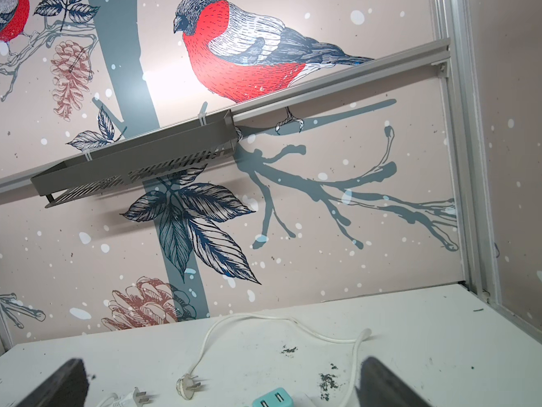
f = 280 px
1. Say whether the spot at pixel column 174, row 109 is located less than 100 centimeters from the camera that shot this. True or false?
true
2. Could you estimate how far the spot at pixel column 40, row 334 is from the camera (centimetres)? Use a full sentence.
The camera is separated from the spot at pixel column 40, row 334 by 67.6 centimeters.
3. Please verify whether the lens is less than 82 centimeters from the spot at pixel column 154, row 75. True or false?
true
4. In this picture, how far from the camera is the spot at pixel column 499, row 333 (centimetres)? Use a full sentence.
Relative to the camera, the spot at pixel column 499, row 333 sits at a depth of 45.8 centimeters.
